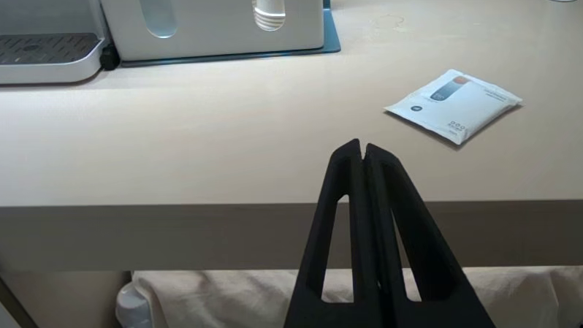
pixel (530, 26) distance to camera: 0.678 meters
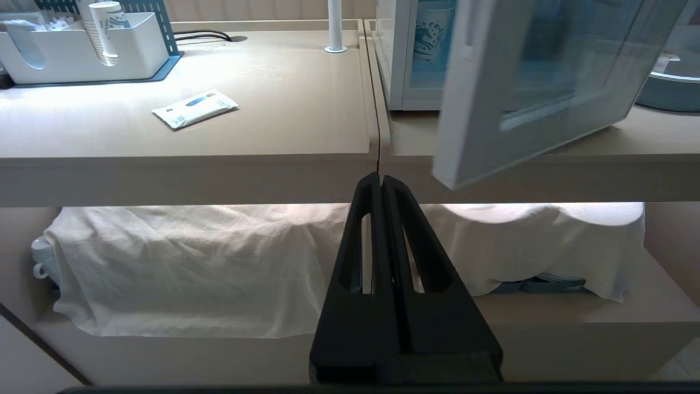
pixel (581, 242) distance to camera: 0.789 meters
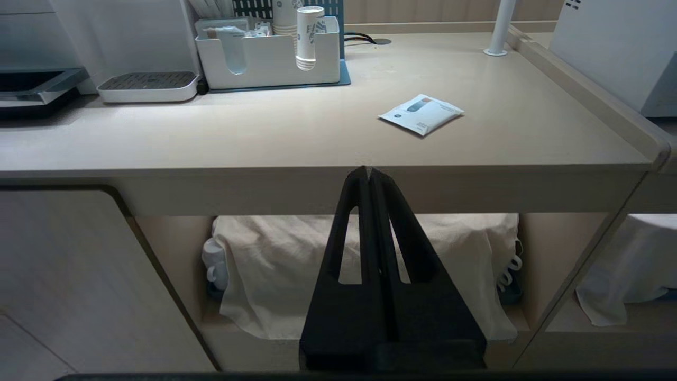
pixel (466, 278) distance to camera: 0.789 meters
